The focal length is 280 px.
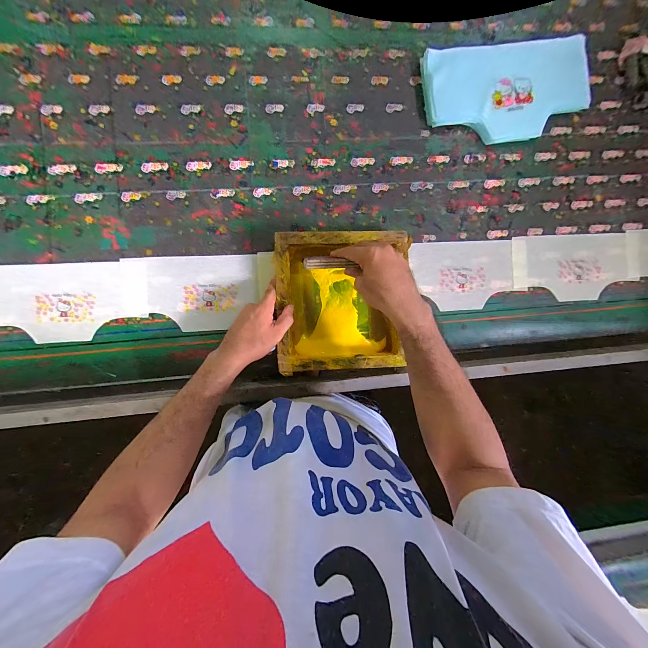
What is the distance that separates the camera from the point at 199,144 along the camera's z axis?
1.702 feet

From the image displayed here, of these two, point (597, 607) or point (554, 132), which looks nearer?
point (597, 607)

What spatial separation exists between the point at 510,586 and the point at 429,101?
0.726m

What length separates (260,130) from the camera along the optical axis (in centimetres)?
52.9

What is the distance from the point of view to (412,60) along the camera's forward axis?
1.820ft

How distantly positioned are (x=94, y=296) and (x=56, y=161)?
0.827ft

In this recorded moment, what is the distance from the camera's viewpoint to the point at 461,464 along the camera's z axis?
0.343 m

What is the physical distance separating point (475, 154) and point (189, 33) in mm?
599

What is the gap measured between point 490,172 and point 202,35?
62.1 cm

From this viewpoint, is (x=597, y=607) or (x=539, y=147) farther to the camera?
(x=539, y=147)

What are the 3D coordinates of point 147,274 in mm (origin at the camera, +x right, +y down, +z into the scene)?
(-324, -91, 510)

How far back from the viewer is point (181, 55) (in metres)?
0.517

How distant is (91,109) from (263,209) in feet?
1.132

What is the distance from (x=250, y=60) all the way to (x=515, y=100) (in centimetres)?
52.9

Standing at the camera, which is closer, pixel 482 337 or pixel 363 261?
pixel 363 261

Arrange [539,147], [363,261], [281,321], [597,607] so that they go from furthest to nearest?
[539,147], [281,321], [363,261], [597,607]

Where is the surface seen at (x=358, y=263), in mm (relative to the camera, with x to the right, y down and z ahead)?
(51, -88, 408)

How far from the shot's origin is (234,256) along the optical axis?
1.726 feet

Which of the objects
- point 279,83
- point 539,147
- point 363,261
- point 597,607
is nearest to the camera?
point 597,607

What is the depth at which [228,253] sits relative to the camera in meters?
0.525

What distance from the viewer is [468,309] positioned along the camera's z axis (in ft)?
1.877

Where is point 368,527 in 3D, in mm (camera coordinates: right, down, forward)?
(37, 171, 232)

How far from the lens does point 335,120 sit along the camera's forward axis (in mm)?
545
